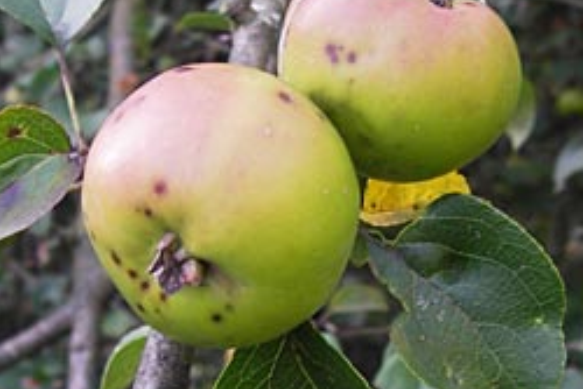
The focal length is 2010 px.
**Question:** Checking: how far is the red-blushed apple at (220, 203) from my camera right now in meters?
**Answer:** 0.411

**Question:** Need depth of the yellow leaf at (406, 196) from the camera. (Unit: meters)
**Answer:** 0.516

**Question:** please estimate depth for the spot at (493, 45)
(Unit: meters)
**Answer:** 0.453

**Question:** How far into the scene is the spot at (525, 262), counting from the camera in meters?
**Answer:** 0.478

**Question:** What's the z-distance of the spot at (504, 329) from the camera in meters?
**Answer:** 0.483

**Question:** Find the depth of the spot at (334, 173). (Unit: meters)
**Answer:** 0.426

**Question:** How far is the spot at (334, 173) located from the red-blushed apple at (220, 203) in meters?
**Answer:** 0.029

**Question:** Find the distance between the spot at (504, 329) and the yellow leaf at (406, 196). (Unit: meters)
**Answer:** 0.052

